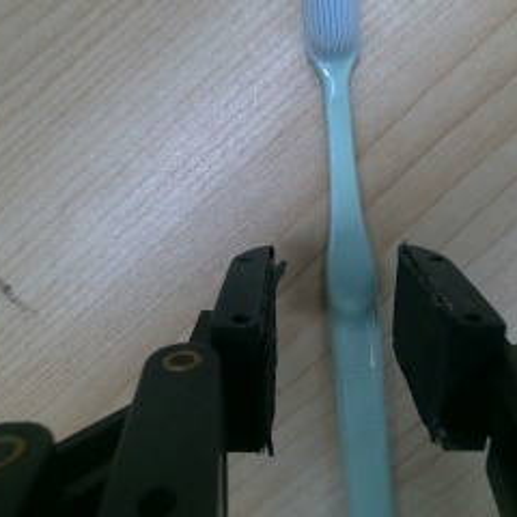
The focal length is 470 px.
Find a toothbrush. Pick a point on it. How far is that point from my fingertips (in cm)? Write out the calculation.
Where the fingertips would meet: pixel (328, 289), depth ~ 11.4 cm
Toothbrush: pixel (360, 446), depth ~ 12.7 cm
Forward = object depth - fingertip depth = 12.7 - 11.4 = 1.3 cm
Right of the fingertips ~ 1.0 cm
Down from the fingertips ~ 4.4 cm
Total distance = sqrt(forward**2 + right**2 + down**2) = sqrt(1.3**2 + 1.0**2 + 4.4**2) = 4.7 cm
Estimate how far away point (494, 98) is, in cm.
11.1
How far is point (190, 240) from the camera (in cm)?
12.2
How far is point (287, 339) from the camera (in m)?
0.13
